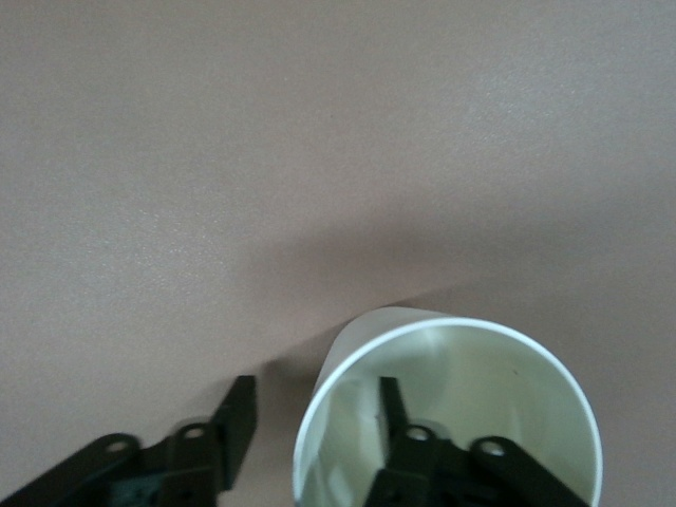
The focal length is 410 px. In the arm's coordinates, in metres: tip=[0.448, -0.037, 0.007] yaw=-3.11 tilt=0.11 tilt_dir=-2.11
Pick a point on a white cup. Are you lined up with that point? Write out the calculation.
White cup: pixel (475, 377)
Spot straight below the gripper: (315, 412)
Gap right in the picture ≈ 0.066 m
Gap up in the picture ≈ 0.012 m
Picture right, in the arm's axes = (cos(yaw), sin(yaw)) = (cos(-3.11), sin(-3.11)) = (-1.000, -0.032)
Picture up, in the arm's axes = (-sin(yaw), cos(yaw)) = (0.032, -1.000)
Move = gap right × picture right + gap up × picture up = 0.066 × (-1.000, -0.032) + 0.012 × (0.032, -1.000) = (-0.066, -0.014) m
New position = tip + move = (0.448, -0.037) + (-0.066, -0.014) = (0.382, -0.051) m
Length of the move = √((-0.066)² + (-0.014)²) = 0.067 m
Lined up (within 0.02 m)? 0.067 ≥ 0.02, so no
